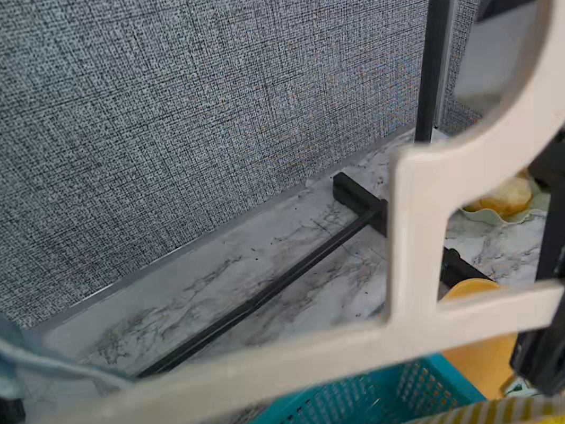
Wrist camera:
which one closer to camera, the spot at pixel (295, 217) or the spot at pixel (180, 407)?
The spot at pixel (180, 407)
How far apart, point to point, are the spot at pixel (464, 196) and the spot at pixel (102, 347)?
Approx. 55.1 cm
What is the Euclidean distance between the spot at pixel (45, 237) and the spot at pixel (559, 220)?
Approx. 61.7 cm
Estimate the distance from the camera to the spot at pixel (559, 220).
Approx. 12.2 cm
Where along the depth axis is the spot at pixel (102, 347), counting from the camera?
Approx. 53.1 cm
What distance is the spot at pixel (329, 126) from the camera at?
Approx. 71.4 cm
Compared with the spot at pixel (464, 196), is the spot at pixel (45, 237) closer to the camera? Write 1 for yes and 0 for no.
0
